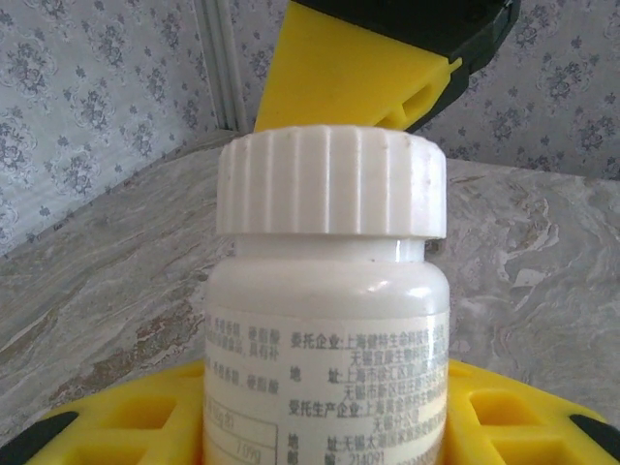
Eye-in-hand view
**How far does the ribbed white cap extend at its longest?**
3.8 cm

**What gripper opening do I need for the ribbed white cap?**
1.5 cm

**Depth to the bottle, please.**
4.9 cm

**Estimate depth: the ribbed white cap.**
5.1 cm

